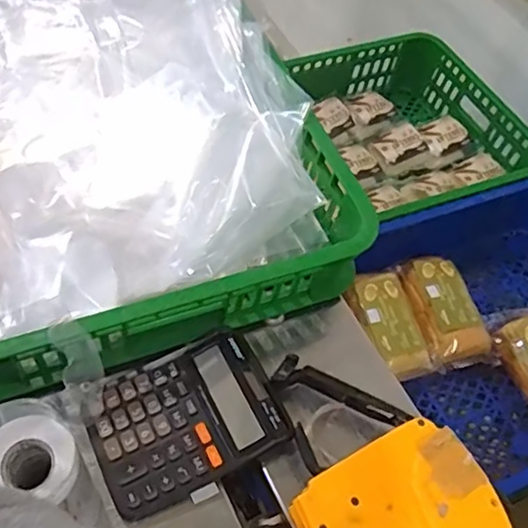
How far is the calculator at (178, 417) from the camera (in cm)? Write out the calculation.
Edges: (102, 476), (281, 403)
Actual span ≈ 17.1 cm
Span in pixels = √((281 − 102)² + (476 − 403)²) = 193 px
Focal length ≈ 590 px
Depth = focal length × actual span / span in pixels = 590 × 17.1 / 193 = 52.3 cm
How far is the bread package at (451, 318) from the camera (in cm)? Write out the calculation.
Edges: (424, 256), (467, 360)
Actual span ≈ 18.6 cm
Span in pixels = √((467 − 424)² + (360 − 256)²) = 113 px
Depth = focal length × actual span / span in pixels = 590 × 18.6 / 113 = 97.1 cm
